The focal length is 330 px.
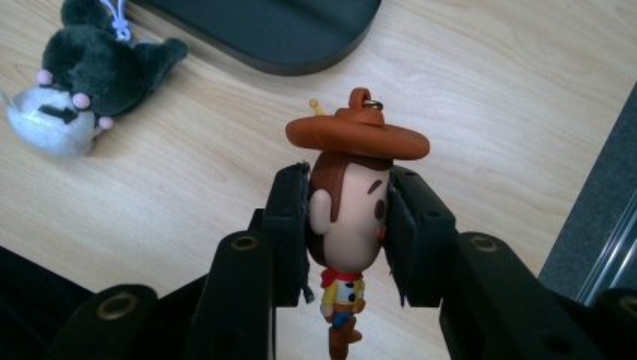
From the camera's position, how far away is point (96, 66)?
8.96 inches

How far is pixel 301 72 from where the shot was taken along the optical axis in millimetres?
269

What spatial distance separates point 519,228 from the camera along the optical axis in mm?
279

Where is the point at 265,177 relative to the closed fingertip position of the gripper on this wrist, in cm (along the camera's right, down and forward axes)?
(-5.3, -0.8, 16.4)

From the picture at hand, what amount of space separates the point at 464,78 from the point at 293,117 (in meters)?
0.151

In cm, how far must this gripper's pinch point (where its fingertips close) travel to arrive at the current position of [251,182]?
17.6

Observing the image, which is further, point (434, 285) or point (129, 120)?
point (129, 120)

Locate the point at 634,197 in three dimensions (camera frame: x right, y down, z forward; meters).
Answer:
(0.945, 0.052, 0.969)

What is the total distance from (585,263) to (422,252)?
48.60 inches

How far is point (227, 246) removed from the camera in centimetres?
7.0

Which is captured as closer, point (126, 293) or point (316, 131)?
point (126, 293)

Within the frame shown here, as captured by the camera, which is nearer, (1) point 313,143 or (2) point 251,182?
(1) point 313,143

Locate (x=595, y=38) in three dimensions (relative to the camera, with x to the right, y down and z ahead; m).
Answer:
(0.241, -0.123, 0.281)

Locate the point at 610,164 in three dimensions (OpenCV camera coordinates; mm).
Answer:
(875, -46, 968)

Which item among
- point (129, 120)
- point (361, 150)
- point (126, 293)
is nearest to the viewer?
point (126, 293)

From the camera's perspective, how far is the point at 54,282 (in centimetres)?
27.7

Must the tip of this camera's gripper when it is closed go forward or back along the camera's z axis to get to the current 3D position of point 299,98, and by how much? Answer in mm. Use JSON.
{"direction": "forward", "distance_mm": 165}

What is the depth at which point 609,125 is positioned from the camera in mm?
283

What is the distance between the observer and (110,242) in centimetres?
27.3

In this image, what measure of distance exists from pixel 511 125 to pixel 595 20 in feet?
0.386

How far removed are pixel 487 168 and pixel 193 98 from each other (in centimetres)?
25.8

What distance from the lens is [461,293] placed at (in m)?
0.066

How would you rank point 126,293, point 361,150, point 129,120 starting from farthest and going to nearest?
point 129,120, point 361,150, point 126,293

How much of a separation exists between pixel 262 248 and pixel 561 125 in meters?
0.312

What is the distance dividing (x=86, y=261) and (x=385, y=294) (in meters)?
0.254

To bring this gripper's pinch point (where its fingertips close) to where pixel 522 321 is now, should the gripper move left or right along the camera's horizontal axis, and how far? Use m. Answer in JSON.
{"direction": "right", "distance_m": 0.023}

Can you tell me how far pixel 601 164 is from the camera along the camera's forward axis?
96.3cm
